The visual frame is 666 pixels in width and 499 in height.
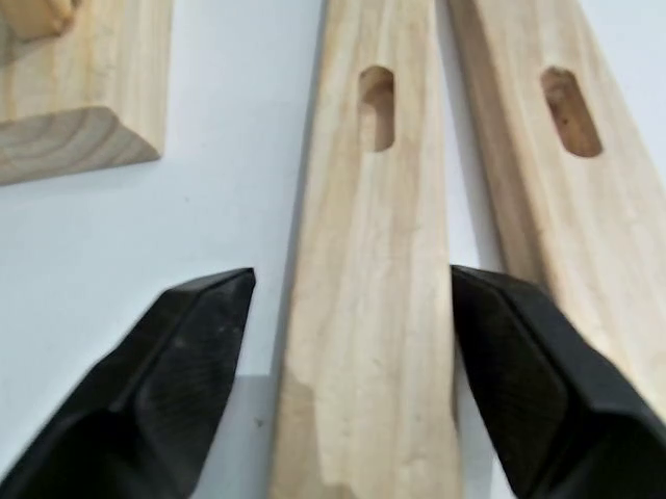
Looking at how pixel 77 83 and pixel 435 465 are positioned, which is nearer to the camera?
pixel 435 465

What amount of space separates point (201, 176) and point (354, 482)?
0.10 meters

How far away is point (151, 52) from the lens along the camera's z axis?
0.11 metres

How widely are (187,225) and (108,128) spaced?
37 millimetres

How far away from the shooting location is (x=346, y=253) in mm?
84

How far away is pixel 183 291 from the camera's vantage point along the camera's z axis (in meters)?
0.07

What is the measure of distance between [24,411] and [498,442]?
12.3 centimetres

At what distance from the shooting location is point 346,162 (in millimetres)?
93

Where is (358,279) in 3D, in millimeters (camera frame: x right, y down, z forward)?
(5, 4, 81)

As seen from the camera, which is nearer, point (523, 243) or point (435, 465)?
point (435, 465)

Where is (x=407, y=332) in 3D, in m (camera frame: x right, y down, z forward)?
(0.017, 0.016, 0.076)

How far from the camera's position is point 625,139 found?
0.09 m

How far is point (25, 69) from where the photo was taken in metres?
0.09

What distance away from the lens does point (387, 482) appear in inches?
2.55

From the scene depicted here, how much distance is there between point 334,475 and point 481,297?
0.170 feet

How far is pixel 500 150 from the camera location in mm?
98

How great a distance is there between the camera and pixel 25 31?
0.314 feet

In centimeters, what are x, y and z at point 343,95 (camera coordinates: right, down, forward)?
(0.2, -5.4, 10.1)

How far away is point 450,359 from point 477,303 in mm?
16

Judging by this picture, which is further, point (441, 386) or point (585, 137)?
point (585, 137)

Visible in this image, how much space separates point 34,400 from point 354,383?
90 mm
